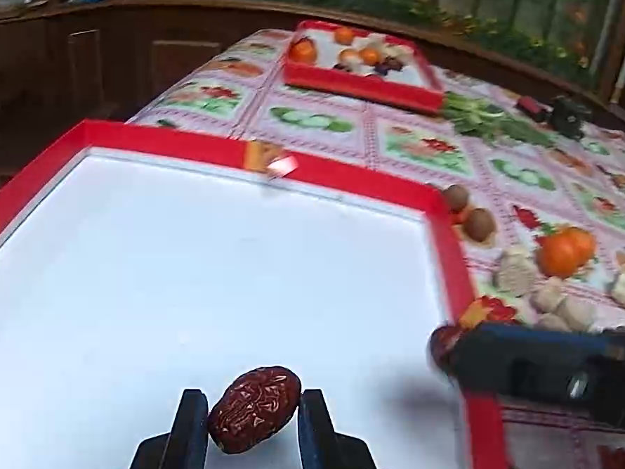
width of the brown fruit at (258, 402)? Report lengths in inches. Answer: 0.7 in.
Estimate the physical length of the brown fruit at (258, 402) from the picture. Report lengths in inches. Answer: 1.1 in.
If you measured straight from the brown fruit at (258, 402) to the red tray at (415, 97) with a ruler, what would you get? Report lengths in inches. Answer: 18.6 in.
